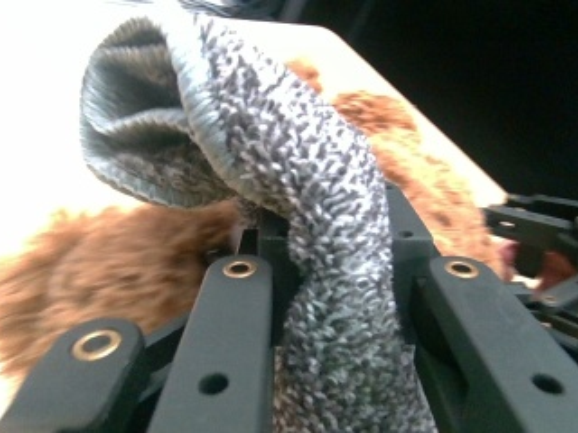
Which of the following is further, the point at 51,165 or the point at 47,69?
the point at 47,69

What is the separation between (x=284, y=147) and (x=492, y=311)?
0.163 ft

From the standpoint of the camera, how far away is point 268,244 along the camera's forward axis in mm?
86

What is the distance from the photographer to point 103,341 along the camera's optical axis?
0.209 ft

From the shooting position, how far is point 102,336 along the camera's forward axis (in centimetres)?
6.4

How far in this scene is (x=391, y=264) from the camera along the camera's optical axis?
82mm

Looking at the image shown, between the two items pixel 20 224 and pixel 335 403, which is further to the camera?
pixel 20 224

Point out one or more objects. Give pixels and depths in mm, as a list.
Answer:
- grey cloth (318, 235): 80 mm

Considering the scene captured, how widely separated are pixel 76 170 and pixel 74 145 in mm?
23

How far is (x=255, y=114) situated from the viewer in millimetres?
83

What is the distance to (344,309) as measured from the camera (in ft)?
0.26

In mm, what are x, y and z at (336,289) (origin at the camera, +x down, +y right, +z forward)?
(15, 10, 79)

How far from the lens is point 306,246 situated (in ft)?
0.27

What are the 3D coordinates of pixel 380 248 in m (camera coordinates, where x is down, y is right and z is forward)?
(0.007, 0.019, 0.080)

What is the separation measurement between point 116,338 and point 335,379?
4.2cm

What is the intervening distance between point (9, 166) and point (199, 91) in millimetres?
208

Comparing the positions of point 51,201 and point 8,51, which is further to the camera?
point 8,51

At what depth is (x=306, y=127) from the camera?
0.08 metres
